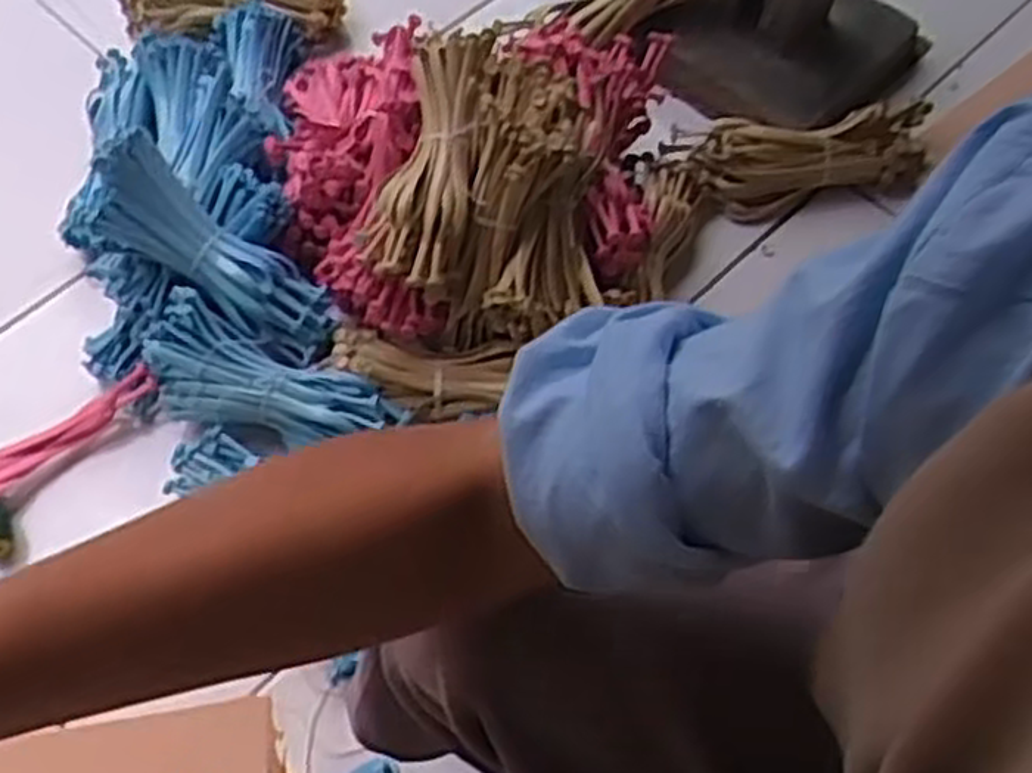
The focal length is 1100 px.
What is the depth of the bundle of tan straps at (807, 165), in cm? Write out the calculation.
Edge pixels: (693, 174), (925, 149)
True size ≈ 20.9 cm
Size in the image = √((925 - 693)² + (174 - 149)²) = 233 px
Distance from the camera = focal length × true size / size in the image = 1100 × 20.9 / 233 = 98.7 cm
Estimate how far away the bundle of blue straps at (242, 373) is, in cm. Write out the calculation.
Edge pixels: (168, 296), (401, 420)
True size ≈ 20.1 cm
Size in the image = √((401 - 168)² + (420 - 296)²) = 264 px
Distance from the camera = focal length × true size / size in the image = 1100 × 20.1 / 264 = 83.8 cm
